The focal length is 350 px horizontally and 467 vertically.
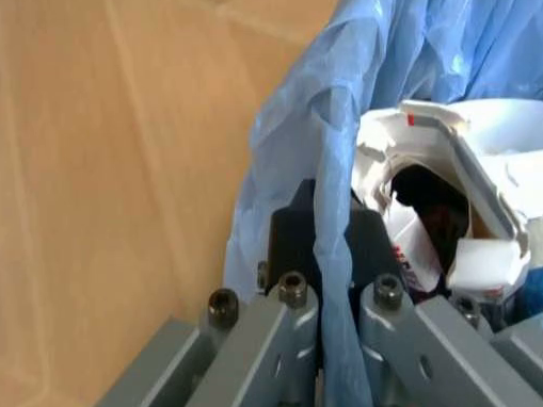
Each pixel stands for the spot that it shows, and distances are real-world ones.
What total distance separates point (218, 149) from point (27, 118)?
0.791 feet

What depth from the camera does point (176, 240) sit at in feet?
1.244

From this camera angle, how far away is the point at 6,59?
482 mm

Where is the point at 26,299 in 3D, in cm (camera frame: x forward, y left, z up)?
(36.2, 24.6, -7.3)

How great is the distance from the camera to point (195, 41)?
49.0 centimetres

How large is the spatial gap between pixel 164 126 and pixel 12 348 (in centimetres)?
23.1

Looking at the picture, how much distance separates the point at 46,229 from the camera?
38.8 centimetres

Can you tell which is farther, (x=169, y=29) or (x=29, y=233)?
(x=169, y=29)

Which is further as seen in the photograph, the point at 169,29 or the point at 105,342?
the point at 169,29

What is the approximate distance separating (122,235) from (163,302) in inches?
2.93

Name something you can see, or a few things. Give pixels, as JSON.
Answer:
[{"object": "white paper container", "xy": [476, 188]}]

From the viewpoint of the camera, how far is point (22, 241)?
38.4cm

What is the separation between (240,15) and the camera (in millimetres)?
506

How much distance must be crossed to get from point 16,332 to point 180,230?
0.556ft

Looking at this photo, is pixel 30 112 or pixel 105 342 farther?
pixel 30 112

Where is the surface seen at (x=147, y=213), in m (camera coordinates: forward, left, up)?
(0.389, 0.135, -0.008)

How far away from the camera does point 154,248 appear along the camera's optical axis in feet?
1.231

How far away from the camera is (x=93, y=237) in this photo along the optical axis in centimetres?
38.1
